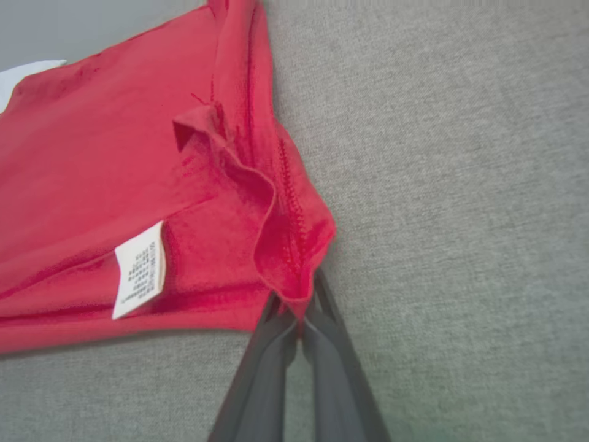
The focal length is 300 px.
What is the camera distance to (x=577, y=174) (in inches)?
3.73

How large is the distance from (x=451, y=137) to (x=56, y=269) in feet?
0.610

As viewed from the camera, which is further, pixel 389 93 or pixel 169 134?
pixel 169 134

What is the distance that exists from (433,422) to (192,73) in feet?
0.684

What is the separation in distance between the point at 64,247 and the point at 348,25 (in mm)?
188

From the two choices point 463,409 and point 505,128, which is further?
point 505,128

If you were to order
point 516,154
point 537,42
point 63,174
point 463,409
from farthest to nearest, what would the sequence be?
1. point 63,174
2. point 537,42
3. point 516,154
4. point 463,409

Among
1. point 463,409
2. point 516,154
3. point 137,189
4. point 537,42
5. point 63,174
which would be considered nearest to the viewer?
point 463,409

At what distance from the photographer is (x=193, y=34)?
0.207m

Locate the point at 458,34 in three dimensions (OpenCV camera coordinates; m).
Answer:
(0.074, -0.084, 0.140)

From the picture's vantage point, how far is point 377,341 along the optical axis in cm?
9.1

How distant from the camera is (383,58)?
146mm

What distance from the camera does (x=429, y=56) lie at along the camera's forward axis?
138 mm

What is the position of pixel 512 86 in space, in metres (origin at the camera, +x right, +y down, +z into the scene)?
(0.083, -0.051, 0.118)

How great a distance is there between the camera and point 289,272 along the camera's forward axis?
10.4cm

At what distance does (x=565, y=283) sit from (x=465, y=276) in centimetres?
2.6

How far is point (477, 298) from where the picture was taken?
0.088 metres

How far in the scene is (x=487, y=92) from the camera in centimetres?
12.0

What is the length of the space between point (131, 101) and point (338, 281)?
178mm

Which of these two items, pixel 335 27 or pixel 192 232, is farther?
pixel 335 27

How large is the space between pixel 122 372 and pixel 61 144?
0.540 feet

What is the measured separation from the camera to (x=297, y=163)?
12.8 centimetres

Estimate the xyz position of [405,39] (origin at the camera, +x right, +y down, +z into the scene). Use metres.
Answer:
(0.052, -0.086, 0.149)
